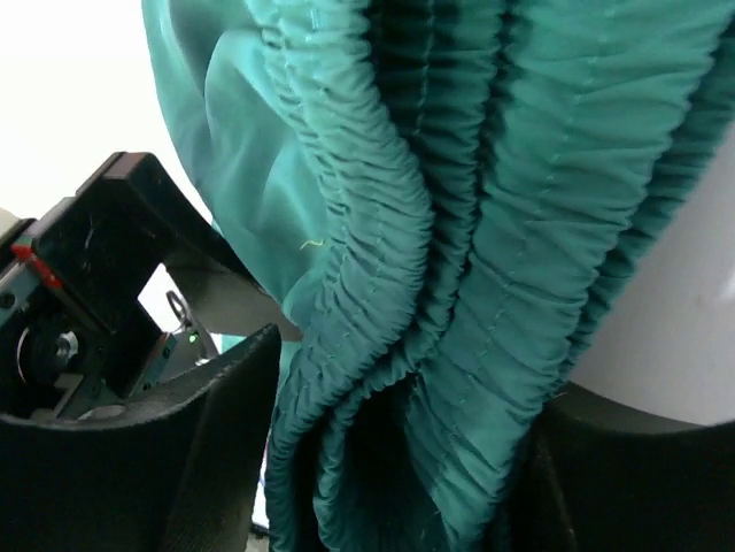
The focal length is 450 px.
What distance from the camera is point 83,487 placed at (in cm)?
5.5

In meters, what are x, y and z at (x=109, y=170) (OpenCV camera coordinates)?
(-0.107, -0.044, 0.182)

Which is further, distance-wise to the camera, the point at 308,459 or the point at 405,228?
the point at 308,459

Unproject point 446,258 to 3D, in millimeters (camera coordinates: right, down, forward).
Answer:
(15, -4, 92)

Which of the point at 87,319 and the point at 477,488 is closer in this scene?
the point at 477,488

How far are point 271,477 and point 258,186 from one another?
98mm

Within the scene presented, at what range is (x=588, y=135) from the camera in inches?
2.81

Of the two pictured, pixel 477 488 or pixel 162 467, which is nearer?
pixel 162 467

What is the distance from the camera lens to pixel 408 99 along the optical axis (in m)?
0.087

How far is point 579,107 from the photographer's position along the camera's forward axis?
70mm

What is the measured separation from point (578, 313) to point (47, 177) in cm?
78.6

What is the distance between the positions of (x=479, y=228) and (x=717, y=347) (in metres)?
0.054

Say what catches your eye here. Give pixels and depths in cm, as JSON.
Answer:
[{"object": "bunched elastic waistband", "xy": [459, 230], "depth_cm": 8.9}]

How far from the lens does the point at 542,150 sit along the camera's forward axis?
0.249ft

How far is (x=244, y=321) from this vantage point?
23.5 cm

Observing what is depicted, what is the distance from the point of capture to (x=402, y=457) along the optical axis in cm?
11.7

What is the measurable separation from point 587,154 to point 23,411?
19.5cm

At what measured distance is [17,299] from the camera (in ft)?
0.499
